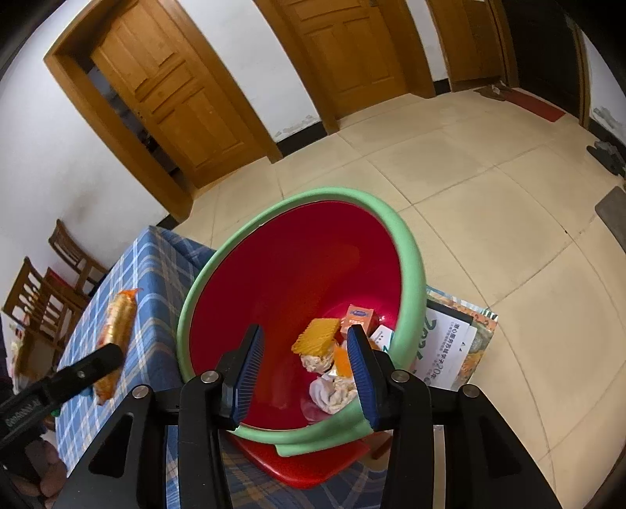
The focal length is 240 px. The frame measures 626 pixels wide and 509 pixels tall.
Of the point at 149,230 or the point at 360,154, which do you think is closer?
the point at 149,230

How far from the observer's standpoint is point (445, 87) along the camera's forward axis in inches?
50.81

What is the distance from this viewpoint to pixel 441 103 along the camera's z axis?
124.7 centimetres

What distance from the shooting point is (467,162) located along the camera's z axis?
0.868 metres

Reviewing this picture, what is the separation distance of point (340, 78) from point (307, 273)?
1760mm

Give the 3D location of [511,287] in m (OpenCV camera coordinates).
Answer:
(0.613, 0.057, 0.536)

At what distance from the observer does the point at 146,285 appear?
0.263m

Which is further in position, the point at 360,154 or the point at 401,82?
the point at 401,82

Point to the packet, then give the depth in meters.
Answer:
[117,333], 0.132 meters

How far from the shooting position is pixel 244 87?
3.732ft

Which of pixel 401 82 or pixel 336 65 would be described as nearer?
pixel 336 65

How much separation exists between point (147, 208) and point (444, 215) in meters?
1.959

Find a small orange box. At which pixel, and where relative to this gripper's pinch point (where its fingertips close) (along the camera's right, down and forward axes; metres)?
(362, 315), offset (0.084, 0.037, 0.235)

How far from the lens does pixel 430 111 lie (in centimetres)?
123.4

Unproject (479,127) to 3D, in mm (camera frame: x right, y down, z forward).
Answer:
(999, -820, 965)

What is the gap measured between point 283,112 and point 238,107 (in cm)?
29.2

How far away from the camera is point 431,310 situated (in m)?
0.348

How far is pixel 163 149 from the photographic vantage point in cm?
161.1

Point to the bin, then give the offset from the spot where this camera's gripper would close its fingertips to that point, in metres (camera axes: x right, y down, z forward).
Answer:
[411,251], offset (0.067, -0.048, 0.019)

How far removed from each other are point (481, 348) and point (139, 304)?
19.09 inches
